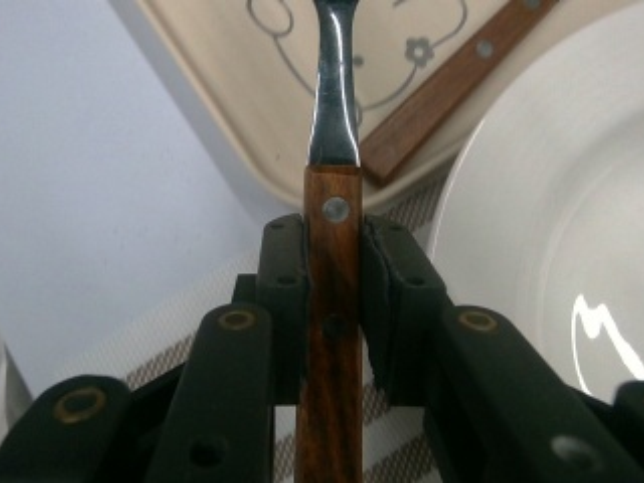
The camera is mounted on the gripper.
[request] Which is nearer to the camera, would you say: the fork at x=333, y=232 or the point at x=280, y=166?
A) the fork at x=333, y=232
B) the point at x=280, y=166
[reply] A)
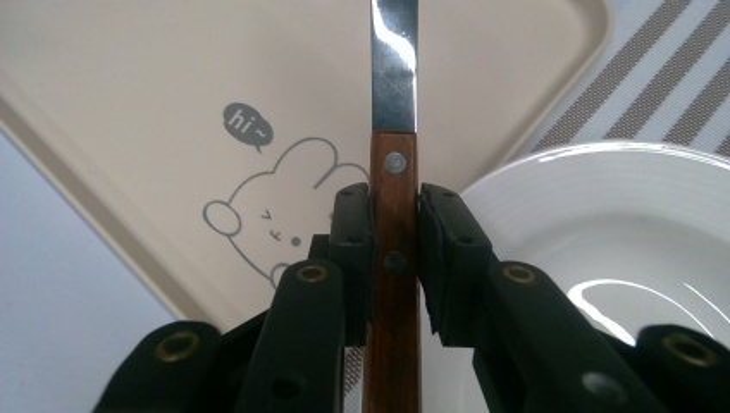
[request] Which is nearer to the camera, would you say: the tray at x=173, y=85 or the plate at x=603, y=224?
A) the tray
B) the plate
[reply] B)
